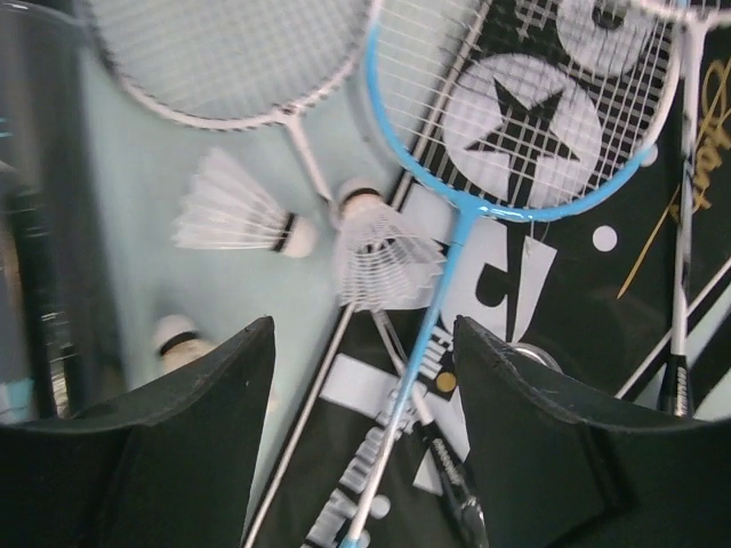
[request] To open up space between the gripper and the white shuttlecock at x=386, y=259, which way should the gripper move sideways? Format: JSON
[reply] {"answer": "left"}
[request] Quick one: left or right to line the gripper up with the dark racket handle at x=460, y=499? Format: JSON
[reply] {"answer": "right"}
[request] For the dark racket handle to reach the white shuttlecock, which vertical direction in the image does it need to move? Format: JSON
[reply] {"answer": "up"}
